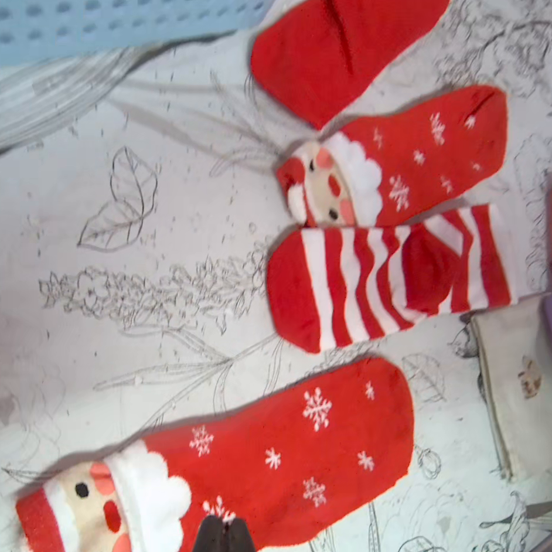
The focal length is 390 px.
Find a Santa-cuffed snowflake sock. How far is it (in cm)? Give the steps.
Position in the image: (399, 163)
Opposite edges: (385, 116), (414, 215)
Apparent span = √((414 − 385)² + (215 − 116)²) = 103 px
Actual span ≈ 7.8 cm
Distance from the camera = focal length × actual span / apparent span = 390 × 7.8 / 103 = 29.5 cm
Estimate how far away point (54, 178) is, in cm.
22.4
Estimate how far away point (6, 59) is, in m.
0.202
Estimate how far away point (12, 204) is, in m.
0.214
